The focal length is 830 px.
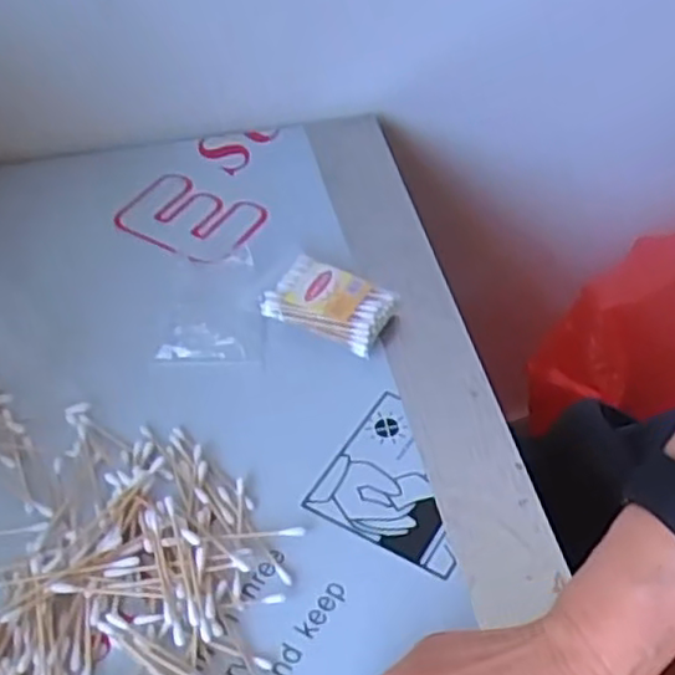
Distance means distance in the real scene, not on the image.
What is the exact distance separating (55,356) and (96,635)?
0.184 meters

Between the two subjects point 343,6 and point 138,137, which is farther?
point 138,137

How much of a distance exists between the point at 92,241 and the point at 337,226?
0.166 meters

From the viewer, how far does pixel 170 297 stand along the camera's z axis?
55.8 centimetres

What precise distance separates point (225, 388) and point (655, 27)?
45.8 cm

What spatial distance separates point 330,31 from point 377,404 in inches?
10.70

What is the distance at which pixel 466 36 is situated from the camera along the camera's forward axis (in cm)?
64.5

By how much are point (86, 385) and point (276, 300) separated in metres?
0.123

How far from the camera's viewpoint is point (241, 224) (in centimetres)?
61.9

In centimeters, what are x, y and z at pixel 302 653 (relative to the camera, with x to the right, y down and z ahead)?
(-1.7, 15.3, 39.2)

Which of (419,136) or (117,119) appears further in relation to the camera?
(419,136)

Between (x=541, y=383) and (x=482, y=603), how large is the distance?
0.335 m

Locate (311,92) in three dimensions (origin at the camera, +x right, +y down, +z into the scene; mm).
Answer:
(-16, -180, 671)

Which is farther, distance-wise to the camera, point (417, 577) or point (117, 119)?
point (117, 119)

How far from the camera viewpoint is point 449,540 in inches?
16.90

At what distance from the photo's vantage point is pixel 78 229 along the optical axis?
61.6 centimetres

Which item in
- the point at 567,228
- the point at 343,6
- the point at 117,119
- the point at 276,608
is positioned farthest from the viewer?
the point at 567,228

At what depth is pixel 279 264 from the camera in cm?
56.4

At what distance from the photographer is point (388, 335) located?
1.758ft

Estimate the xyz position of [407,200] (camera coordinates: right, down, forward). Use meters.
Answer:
(0.052, -0.096, 0.622)

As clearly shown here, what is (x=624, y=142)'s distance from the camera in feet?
2.529

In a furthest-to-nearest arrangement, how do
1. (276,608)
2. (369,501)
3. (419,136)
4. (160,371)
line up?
(419,136) > (160,371) > (369,501) > (276,608)

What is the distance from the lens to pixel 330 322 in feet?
1.703
